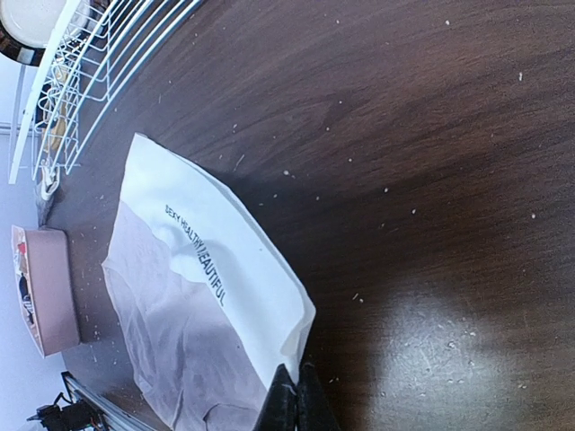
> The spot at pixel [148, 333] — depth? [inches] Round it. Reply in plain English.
The camera is separated from the spot at pixel [148, 333] by 11 inches.
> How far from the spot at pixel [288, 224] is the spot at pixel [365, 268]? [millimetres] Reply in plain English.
The Euclidean distance from the spot at pixel [365, 268] to the spot at pixel [288, 224] measures 53 millimetres.
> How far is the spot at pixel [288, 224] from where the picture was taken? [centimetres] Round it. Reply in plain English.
The distance from the camera to the spot at pixel [288, 224] is 18 centimetres.
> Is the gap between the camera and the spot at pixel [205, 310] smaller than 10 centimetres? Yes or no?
No.
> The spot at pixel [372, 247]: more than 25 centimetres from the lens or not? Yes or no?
No.
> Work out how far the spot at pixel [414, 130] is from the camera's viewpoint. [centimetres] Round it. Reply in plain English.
From the viewpoint of this photo, the spot at pixel [414, 130] is 14 centimetres away.
